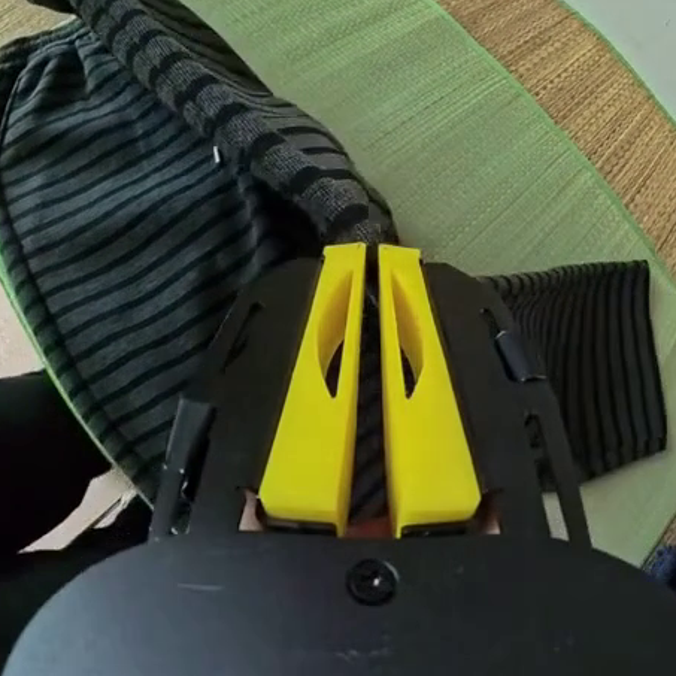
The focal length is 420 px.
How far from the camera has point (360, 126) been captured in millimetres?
431

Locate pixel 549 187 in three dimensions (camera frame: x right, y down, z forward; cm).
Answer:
(26.2, -18.0, 45.3)

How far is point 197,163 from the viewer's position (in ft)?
1.230

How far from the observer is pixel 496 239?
17.39 inches

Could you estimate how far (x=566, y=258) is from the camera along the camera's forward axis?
451 millimetres

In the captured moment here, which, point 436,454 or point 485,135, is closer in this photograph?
point 436,454

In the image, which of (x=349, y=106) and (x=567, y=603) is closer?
(x=567, y=603)

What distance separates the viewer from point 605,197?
0.462 meters

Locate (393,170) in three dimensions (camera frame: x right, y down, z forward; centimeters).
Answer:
(6.0, -18.2, 43.2)

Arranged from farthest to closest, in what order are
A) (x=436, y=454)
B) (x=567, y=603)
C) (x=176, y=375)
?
(x=176, y=375)
(x=436, y=454)
(x=567, y=603)

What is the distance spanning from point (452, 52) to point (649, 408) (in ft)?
1.748

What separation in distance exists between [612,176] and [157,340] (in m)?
0.590

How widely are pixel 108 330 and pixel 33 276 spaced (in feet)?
0.325

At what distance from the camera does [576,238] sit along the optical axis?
453 mm

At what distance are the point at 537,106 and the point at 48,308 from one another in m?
0.620

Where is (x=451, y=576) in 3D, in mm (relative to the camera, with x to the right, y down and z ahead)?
(14, 32, 51)

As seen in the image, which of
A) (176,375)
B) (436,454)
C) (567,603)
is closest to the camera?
(567,603)

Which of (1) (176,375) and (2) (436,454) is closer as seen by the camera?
(2) (436,454)

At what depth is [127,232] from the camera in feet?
1.211

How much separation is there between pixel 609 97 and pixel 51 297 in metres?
0.764

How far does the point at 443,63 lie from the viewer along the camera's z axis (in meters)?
0.445

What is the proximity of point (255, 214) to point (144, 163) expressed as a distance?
5.47 inches

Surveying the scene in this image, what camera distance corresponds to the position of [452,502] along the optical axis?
65 mm
